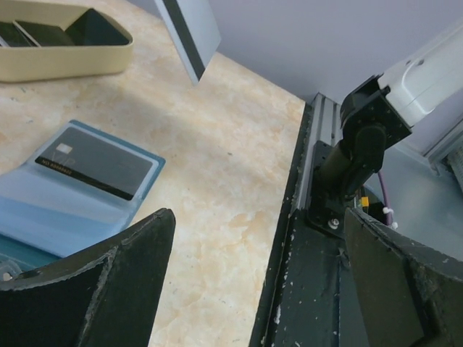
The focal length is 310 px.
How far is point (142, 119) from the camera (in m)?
0.380
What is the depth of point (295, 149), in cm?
49.6
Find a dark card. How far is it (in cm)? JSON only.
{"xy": [80, 156], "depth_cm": 28.4}
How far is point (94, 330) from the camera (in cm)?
7.7
